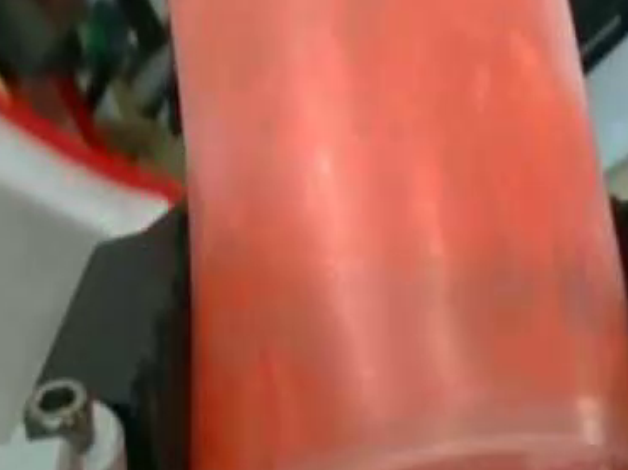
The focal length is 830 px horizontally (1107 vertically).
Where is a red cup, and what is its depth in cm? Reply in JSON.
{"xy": [382, 138], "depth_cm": 10.1}
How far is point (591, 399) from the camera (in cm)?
9.9
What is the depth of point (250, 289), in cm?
10.3
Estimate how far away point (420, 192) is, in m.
0.100
